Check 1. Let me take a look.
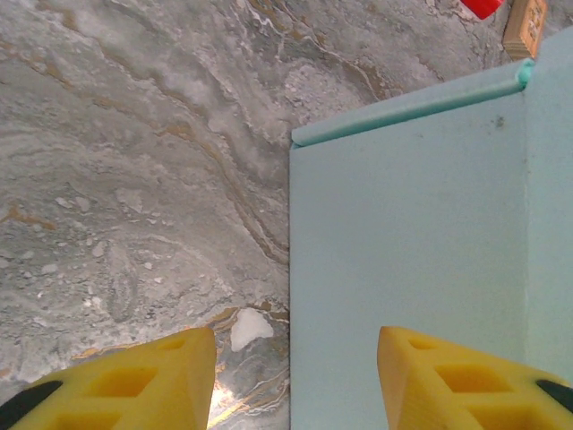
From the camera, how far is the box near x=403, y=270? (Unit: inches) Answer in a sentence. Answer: The depth is 4.8in.
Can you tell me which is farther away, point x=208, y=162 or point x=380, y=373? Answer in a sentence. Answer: The farther one is point x=208, y=162.
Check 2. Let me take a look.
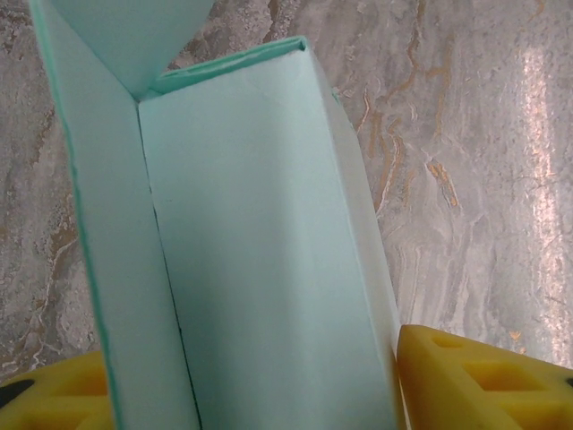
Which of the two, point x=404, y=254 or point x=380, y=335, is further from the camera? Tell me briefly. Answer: Point x=404, y=254.
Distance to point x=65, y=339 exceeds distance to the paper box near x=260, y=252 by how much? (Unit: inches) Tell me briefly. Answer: About 5.2in.
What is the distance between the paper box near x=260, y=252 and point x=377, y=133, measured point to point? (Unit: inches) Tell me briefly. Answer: Roughly 4.7in in a straight line.
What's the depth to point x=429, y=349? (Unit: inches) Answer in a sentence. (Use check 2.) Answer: I'd say 2.9in.
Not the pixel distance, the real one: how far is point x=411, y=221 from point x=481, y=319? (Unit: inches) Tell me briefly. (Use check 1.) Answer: roughly 1.5in
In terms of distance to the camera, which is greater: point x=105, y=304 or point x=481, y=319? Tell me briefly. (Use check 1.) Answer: Probably point x=105, y=304.
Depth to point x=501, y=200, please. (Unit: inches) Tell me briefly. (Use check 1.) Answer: About 3.9in.
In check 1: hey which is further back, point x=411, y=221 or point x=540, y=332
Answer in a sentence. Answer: That would be point x=411, y=221.
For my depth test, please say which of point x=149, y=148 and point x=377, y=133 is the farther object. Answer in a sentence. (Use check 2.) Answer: It would be point x=377, y=133.
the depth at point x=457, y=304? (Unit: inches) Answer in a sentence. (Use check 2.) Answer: The camera is 6.5in from point x=457, y=304.
